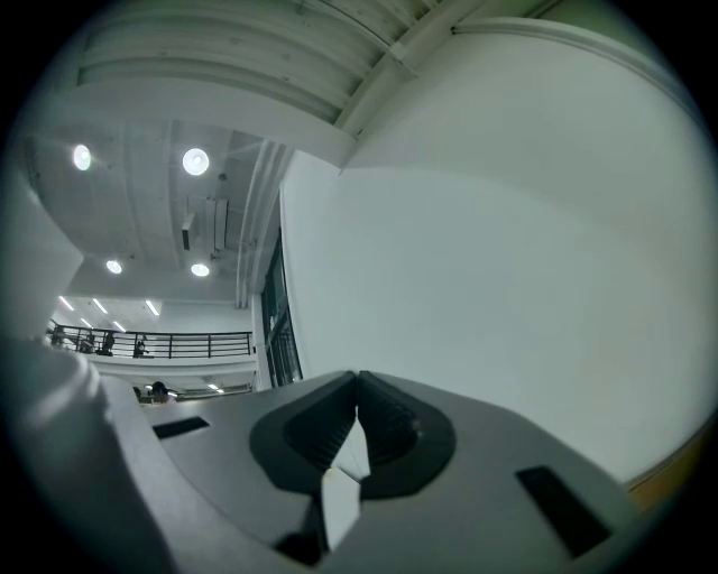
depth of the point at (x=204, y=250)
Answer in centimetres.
431.2 cm
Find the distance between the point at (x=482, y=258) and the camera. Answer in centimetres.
38.8 cm
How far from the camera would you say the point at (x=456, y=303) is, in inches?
17.4 in
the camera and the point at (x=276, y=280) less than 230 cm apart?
nope
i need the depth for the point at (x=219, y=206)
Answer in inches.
141.3 in
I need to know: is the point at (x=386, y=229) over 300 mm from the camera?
yep
